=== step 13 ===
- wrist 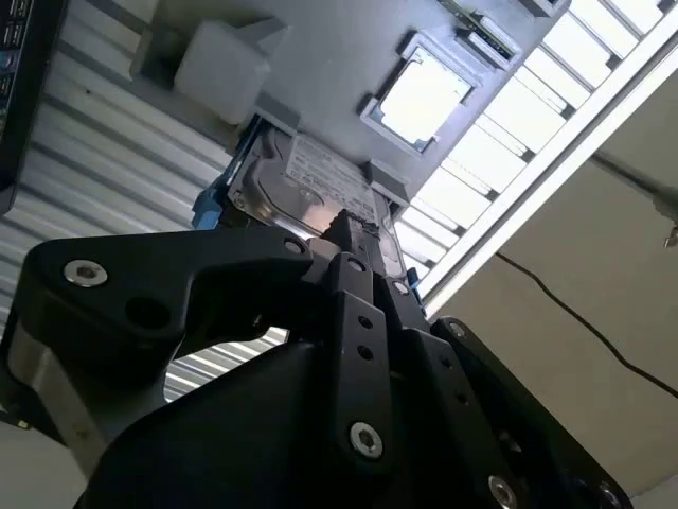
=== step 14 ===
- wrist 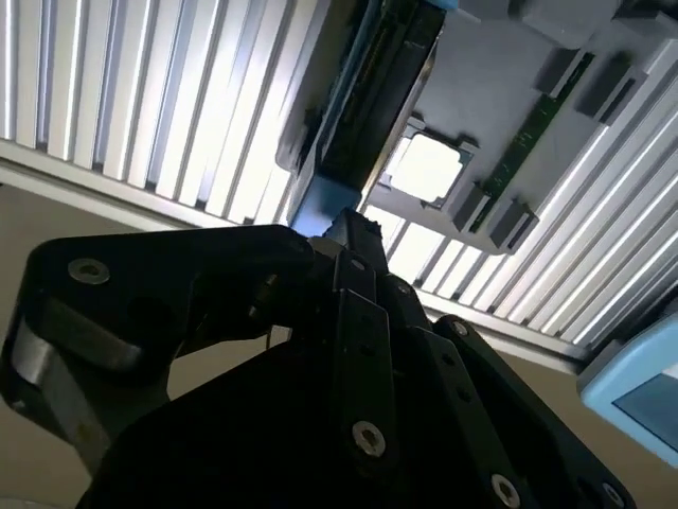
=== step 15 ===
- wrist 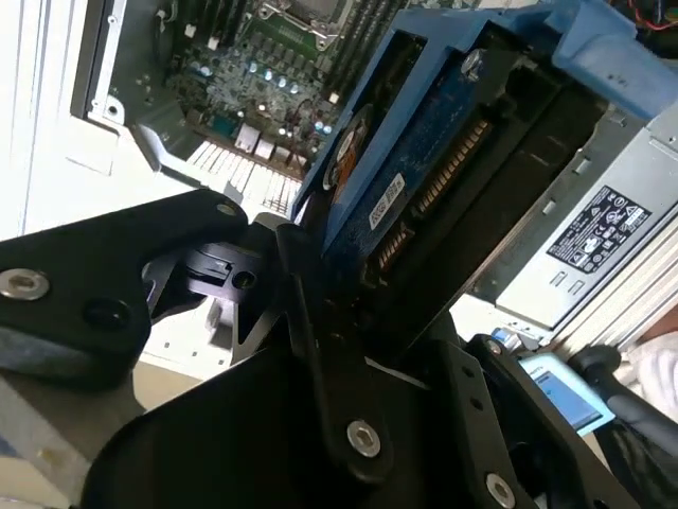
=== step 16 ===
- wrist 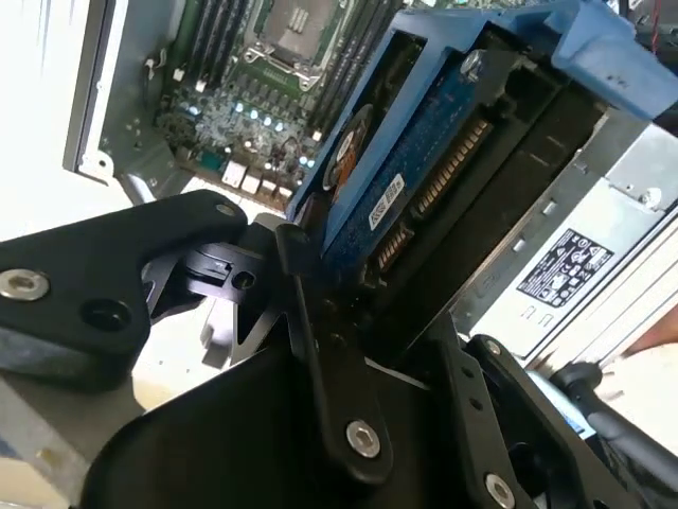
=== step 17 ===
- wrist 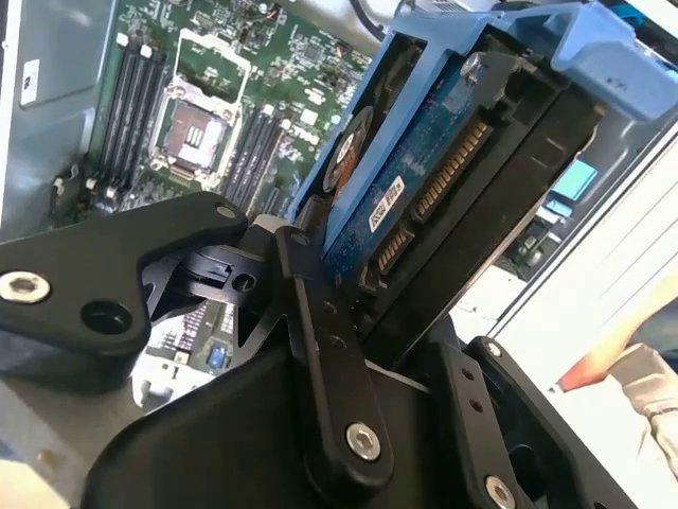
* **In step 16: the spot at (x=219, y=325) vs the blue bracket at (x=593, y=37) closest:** blue bracket at (x=593, y=37)
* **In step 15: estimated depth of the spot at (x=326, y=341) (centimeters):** 8.2
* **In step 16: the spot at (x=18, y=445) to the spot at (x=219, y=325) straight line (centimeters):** 52.5
